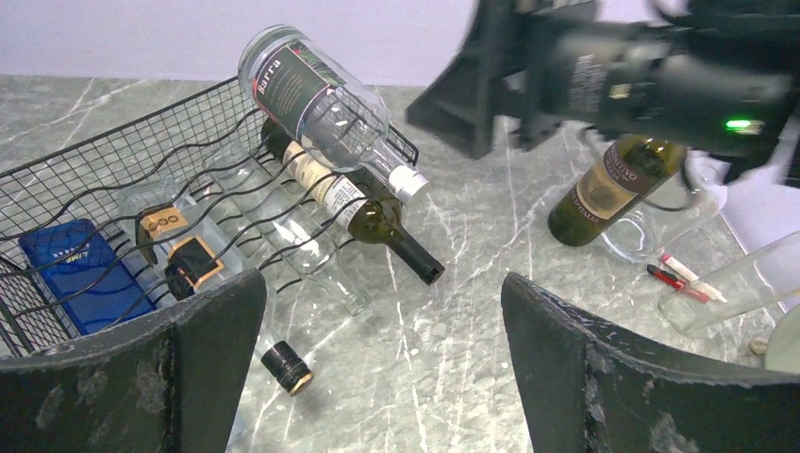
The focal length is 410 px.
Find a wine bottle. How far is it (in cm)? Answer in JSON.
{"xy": [640, 162], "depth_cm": 45.2}
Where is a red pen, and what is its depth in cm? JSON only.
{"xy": [668, 277], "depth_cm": 59.9}
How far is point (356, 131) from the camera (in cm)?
40.1
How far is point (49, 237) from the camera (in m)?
0.393
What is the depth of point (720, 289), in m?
0.491
